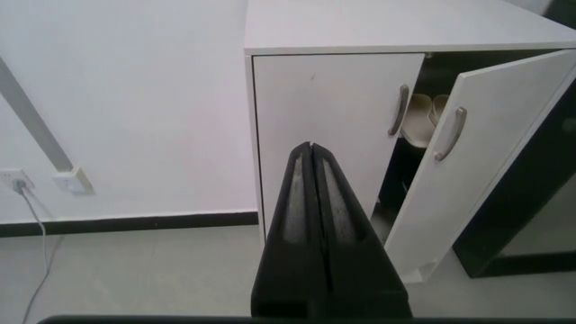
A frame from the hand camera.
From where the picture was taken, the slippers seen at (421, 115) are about 0.684 m away.
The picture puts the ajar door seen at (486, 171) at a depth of 0.651 m.
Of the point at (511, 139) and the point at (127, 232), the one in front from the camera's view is the point at (511, 139).
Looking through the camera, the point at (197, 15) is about 0.689 m away.
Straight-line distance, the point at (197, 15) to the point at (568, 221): 1.190 m.
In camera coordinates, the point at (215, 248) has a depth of 1.137 m.
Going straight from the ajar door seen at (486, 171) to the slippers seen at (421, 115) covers 0.187 m.
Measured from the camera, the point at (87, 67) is 0.748 m away.
